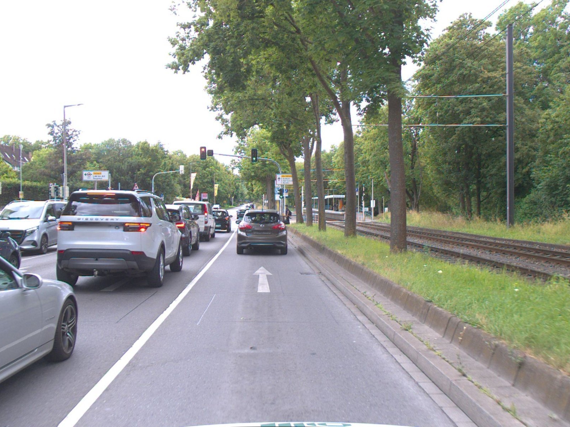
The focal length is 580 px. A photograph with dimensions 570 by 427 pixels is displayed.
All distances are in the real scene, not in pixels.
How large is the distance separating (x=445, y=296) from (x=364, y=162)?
73.4m

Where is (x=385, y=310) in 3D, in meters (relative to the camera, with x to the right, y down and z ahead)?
(1.39, 1.28, 7.96)

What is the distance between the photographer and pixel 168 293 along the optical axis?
10.5 meters

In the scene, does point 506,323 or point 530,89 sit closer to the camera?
point 506,323

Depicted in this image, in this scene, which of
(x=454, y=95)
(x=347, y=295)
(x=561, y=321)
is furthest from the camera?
(x=454, y=95)

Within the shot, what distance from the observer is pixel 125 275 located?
11118 mm

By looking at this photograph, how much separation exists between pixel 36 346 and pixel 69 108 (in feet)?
186

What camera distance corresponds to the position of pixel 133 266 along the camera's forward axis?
34.2 ft

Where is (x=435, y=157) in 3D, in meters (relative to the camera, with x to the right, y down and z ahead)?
(11.27, -4.00, 43.31)

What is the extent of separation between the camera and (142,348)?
20.9 feet

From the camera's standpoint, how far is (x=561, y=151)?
28616 millimetres

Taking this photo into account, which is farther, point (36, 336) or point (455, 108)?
point (455, 108)

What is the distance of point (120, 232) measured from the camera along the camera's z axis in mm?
10396

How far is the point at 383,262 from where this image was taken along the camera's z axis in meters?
11.9

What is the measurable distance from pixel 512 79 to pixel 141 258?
33.5 metres

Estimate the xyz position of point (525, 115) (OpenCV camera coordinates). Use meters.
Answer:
(15.33, -5.97, 36.94)

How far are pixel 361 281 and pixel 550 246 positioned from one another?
14.6m

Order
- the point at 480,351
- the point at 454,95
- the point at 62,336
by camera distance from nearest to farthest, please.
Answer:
the point at 480,351 → the point at 62,336 → the point at 454,95

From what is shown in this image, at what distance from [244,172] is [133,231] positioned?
64081mm

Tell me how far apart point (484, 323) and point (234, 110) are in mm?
20251

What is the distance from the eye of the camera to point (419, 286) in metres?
8.08

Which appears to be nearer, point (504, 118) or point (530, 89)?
point (504, 118)

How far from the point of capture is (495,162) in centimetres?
3824
